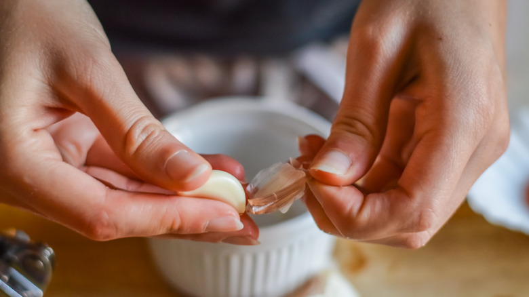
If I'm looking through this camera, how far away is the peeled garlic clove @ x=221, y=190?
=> 27cm
